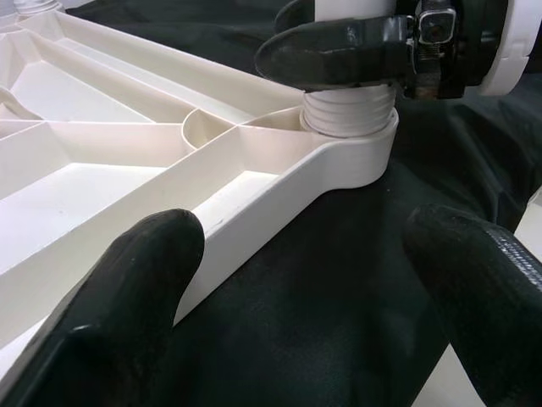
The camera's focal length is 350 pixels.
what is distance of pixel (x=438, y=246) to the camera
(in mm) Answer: 75 millimeters.
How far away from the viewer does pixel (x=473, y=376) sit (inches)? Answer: 2.5 inches.
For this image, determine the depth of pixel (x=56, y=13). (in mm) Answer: 212 millimeters.
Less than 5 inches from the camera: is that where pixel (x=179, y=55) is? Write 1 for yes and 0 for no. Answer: 0
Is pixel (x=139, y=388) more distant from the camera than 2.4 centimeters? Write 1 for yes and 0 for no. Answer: 1
